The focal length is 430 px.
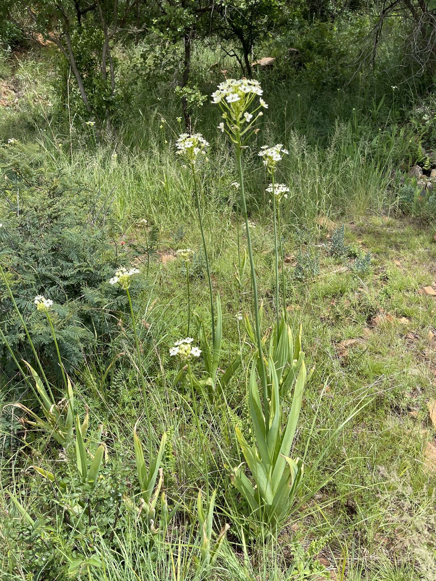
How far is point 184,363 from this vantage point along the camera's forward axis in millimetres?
2262

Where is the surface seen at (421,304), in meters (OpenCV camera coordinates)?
(1.36, 0.09, 2.86)

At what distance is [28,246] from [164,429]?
46.2 inches

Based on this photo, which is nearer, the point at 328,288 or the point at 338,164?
the point at 328,288

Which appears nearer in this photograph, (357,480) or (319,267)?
(357,480)

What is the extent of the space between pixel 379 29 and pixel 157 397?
4891mm

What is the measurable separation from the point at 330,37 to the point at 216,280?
4.83 m

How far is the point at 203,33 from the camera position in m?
5.65

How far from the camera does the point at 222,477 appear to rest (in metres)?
1.76

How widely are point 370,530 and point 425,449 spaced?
52 centimetres

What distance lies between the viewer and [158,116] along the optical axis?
5527 millimetres

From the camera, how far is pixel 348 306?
2.87 m

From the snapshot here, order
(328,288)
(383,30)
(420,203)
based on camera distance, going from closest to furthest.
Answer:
(328,288) < (420,203) < (383,30)

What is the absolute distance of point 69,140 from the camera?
4.83 metres

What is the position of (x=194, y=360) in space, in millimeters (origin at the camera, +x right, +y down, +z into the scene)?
(-129, 390, 2359)

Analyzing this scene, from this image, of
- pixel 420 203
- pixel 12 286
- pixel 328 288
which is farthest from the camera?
pixel 420 203

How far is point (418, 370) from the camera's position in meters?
2.32

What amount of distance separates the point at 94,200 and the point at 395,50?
5010 mm

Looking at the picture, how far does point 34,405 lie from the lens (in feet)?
6.84

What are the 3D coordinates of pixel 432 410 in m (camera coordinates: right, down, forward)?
(1.06, 0.59, 2.11)

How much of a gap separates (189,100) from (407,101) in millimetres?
2591

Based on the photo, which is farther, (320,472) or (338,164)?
(338,164)

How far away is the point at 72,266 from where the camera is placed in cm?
229
